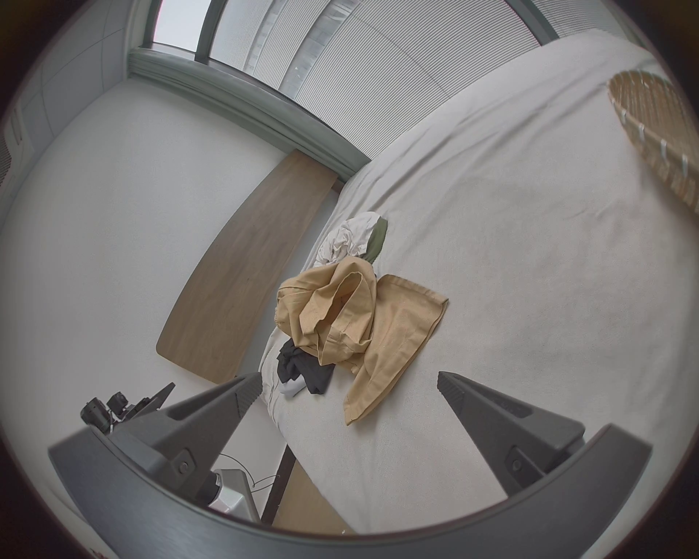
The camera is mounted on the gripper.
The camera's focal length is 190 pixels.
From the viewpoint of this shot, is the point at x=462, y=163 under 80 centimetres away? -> Yes.
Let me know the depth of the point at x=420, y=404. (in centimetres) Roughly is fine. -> Around 20 centimetres.
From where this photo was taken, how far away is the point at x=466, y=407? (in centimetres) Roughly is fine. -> Around 6 centimetres.
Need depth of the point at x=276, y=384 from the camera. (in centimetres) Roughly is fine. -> Around 57 centimetres.
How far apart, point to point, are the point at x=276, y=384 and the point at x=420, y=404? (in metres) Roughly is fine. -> Around 0.53 metres.
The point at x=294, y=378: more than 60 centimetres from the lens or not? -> No.
